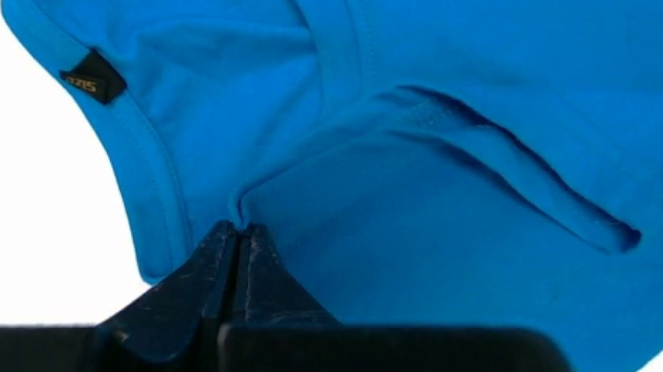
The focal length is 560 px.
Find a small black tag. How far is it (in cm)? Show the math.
Pixel: (93, 76)
Edges: (78, 64), (114, 99)
Span in the image = sqrt((114 - 78)**2 + (99 - 64)**2) = 50 px
True span ~ 1.6 cm
Distance from the camera = focal length * true span / span in the image = 560 * 1.6 / 50 = 17.9 cm
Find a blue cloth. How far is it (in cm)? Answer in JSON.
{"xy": [425, 50], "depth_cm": 19.2}
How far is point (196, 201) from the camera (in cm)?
21.1
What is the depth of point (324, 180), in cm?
19.8
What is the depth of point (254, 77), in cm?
20.2
